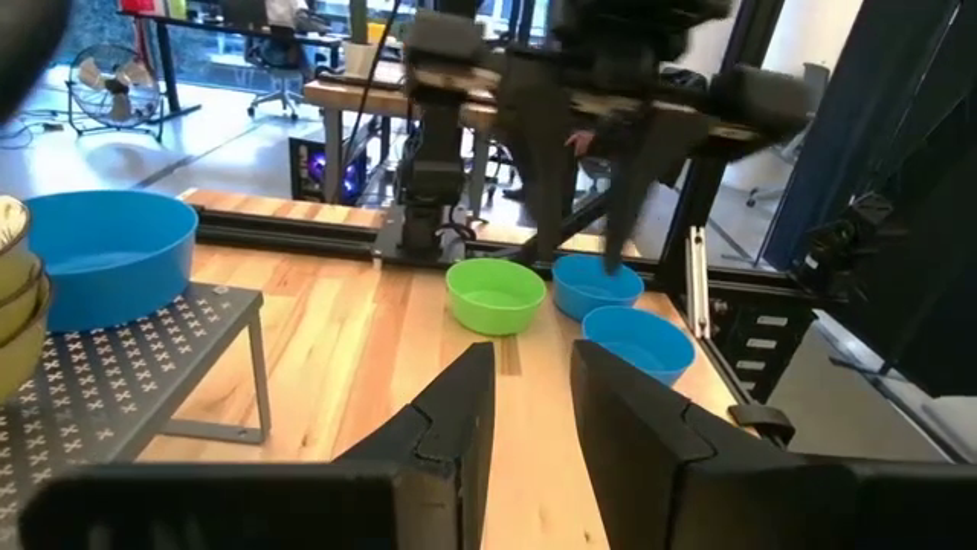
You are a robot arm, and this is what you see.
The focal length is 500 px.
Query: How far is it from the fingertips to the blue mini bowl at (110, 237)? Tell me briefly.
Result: 364 mm in a straight line.
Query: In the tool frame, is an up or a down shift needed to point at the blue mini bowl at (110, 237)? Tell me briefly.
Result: It's down in the gripper's frame.
